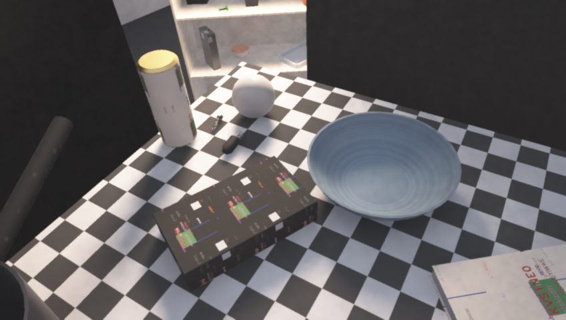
The ball at column 253, row 96 is how far from the camera (centimetres)? Tell me briefly. Looks like 59.2 cm.
dist the plug at column 232, row 142 to the ball at column 253, row 96 (centimetres)? Tell me briefly. Roughly 7.4 cm in a straight line.
please estimate depth for the plug at column 232, row 142
Answer in centimetres. Answer in a sentence. It's 58.1 cm away.
Which is farther out, the can at column 167, row 97 or the box at column 234, row 220? Answer in a sentence. The can is farther.
how much behind pixel column 530, row 297 is pixel column 221, row 196
Answer in centimetres. Tell me briefly. Around 9.0 cm deeper.
Which one is closer to the lens, pixel column 376, row 209 or pixel column 498, row 263, in this image? Tell me briefly. Pixel column 498, row 263.
